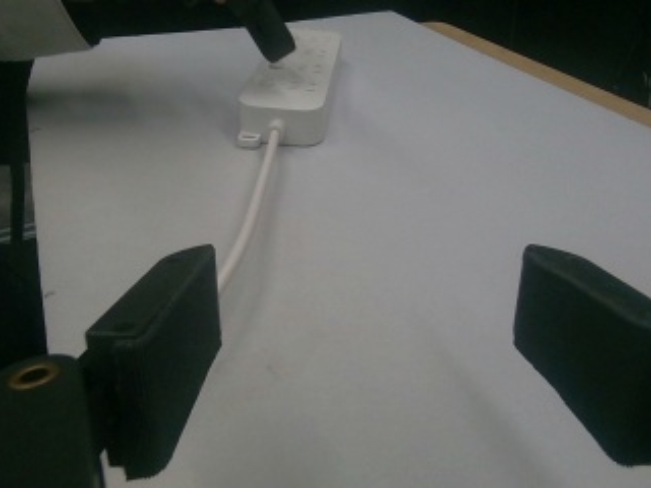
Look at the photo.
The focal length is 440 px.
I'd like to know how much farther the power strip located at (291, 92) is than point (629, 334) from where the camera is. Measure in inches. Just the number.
11.0
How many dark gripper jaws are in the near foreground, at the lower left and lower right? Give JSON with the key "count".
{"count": 2}
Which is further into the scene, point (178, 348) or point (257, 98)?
point (257, 98)
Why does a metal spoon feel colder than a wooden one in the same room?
Metal conducts heat away from your hand faster than wood does.
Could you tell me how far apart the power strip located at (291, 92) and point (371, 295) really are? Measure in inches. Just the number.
7.8
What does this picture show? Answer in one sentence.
A white power strip with a white cord lies on a pale tabletop, seen between the dark jaws of a gripper.
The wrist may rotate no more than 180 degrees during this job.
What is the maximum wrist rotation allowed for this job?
180 degrees
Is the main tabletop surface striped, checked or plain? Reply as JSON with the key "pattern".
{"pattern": "plain"}
